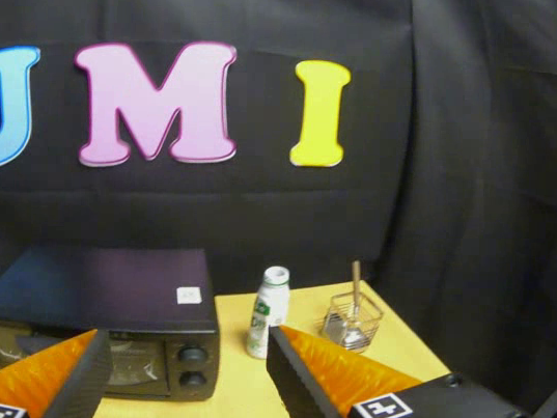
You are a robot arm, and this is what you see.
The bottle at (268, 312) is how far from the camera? 20.1 inches
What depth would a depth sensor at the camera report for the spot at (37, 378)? 3.3 inches
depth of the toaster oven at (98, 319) 13.2 inches
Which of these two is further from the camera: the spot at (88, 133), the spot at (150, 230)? the spot at (150, 230)
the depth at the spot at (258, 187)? 35.1 inches
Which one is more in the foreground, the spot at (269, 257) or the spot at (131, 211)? the spot at (131, 211)
